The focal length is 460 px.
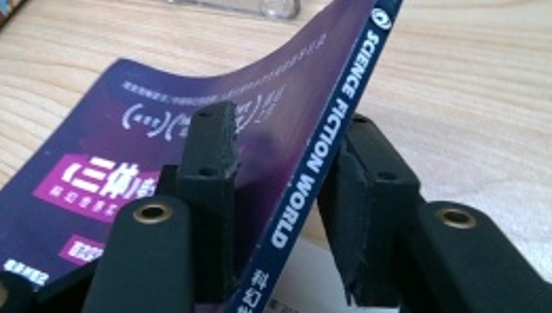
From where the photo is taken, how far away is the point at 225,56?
9.23 inches

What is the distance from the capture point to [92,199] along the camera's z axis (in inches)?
7.63

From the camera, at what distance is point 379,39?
0.091 metres

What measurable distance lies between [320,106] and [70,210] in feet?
0.481

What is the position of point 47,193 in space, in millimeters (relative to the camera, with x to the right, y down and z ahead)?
(-104, 17, 201)

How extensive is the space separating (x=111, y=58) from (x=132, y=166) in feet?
0.273

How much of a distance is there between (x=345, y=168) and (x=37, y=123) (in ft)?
0.664

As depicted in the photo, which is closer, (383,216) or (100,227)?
(383,216)

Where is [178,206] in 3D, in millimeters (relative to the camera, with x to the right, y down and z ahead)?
(-16, 8, 74)

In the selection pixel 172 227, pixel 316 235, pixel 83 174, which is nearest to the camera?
pixel 172 227

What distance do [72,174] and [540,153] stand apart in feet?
0.638

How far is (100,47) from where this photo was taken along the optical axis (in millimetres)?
255

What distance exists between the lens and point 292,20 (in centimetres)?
23.9

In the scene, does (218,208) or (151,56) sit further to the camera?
(151,56)

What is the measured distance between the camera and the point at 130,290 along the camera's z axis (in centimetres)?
5.6

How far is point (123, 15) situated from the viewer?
0.265 metres

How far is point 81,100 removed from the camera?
0.759 ft

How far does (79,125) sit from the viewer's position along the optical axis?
221 millimetres

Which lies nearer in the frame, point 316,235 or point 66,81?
point 316,235

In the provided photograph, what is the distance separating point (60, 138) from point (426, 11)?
0.190 m

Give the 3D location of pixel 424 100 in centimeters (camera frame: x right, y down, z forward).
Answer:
(6.3, -2.4, 20.1)

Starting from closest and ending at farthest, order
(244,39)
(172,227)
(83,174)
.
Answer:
(172,227) → (83,174) → (244,39)

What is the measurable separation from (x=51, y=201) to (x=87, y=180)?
0.060 ft
